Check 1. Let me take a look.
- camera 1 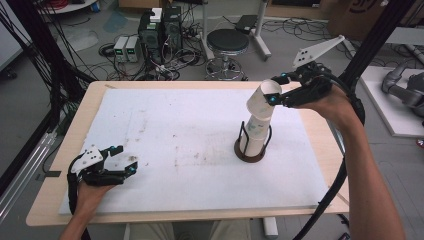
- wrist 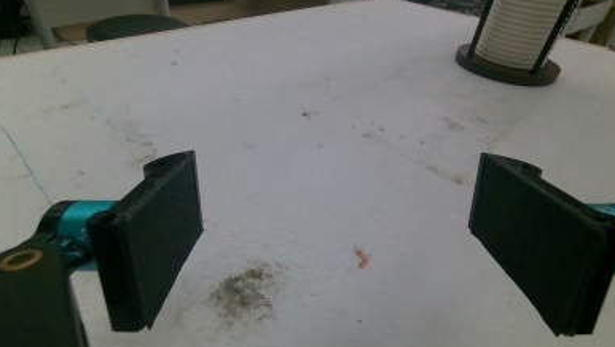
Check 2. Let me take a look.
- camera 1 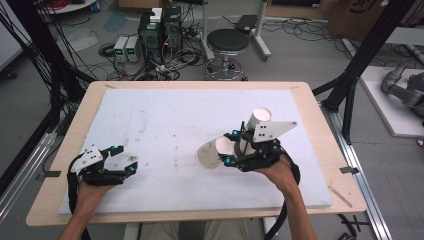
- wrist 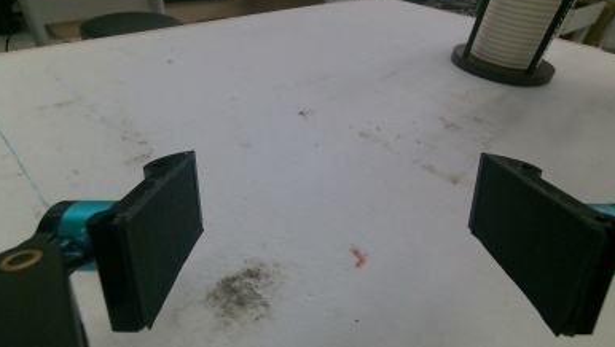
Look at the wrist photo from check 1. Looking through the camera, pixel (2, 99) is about 0.250 metres away.
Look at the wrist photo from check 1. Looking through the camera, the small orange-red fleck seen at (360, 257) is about 0.160 metres away.
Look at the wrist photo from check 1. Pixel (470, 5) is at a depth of 3.478 metres.
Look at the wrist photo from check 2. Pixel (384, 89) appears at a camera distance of 0.318 metres.
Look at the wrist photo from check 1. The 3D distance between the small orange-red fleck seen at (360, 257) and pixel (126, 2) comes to 1.875 metres.
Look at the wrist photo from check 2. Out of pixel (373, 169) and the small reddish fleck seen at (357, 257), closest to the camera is the small reddish fleck seen at (357, 257).
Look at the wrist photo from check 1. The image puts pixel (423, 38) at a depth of 0.466 metres.
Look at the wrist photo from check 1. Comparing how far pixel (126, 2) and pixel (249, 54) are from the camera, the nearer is pixel (249, 54).
